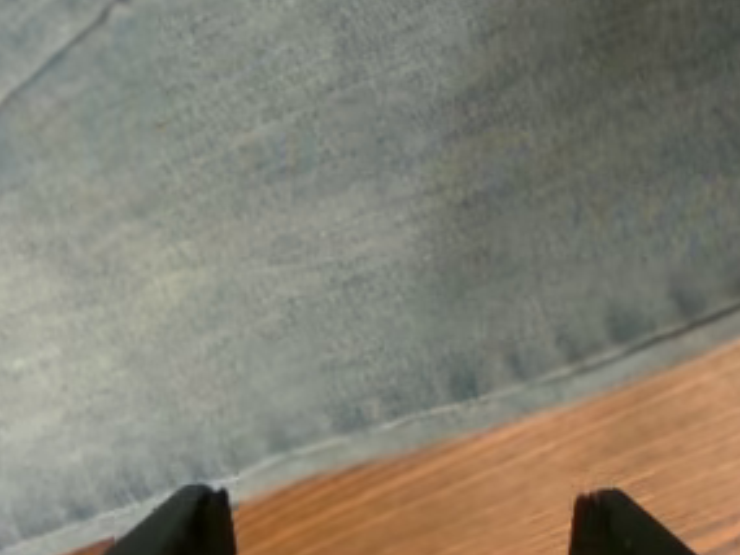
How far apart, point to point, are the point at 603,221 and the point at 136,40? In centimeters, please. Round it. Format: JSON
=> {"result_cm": 12}
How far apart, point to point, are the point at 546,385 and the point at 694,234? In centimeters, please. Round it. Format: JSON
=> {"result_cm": 6}
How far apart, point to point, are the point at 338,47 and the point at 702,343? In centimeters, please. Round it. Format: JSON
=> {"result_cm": 12}
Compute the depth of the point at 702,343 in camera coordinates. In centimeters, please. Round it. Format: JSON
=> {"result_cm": 22}
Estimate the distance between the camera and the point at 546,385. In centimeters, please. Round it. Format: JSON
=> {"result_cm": 24}
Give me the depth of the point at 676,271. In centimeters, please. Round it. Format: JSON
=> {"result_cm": 21}
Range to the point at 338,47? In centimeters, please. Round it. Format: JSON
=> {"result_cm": 20}
